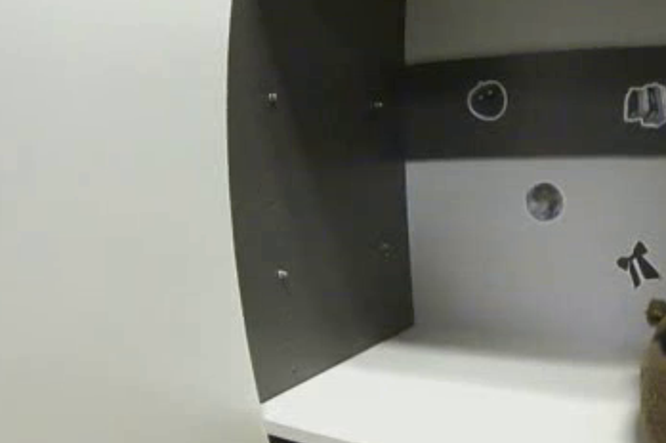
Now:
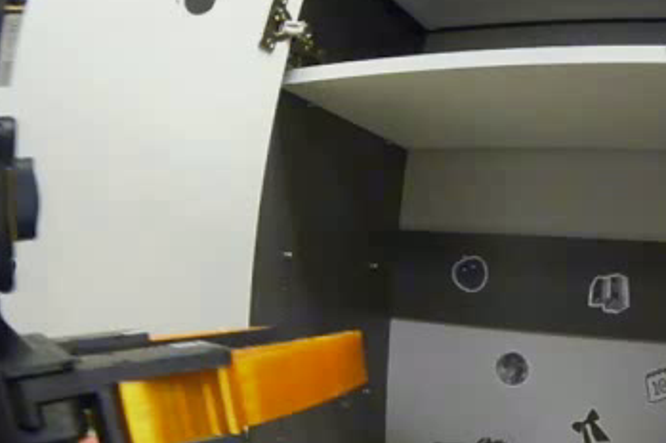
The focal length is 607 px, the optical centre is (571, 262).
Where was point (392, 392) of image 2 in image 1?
[414, 244]
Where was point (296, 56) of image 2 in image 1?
out of view
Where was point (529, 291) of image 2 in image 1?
[555, 112]
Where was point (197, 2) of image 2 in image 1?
out of view
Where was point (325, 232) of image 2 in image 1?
[317, 73]
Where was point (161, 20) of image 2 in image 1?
out of view
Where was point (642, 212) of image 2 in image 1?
out of view
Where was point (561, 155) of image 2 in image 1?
out of view
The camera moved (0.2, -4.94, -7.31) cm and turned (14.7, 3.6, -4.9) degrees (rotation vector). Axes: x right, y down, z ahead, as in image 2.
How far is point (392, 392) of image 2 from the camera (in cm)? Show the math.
Match in image 1: (414, 244)
Lens distortion: too large to triangulate
Depth ≈ 72.6 cm
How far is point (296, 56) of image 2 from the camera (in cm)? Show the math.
Match in image 1: out of view, so can't triangulate
Depth ≈ 50.8 cm
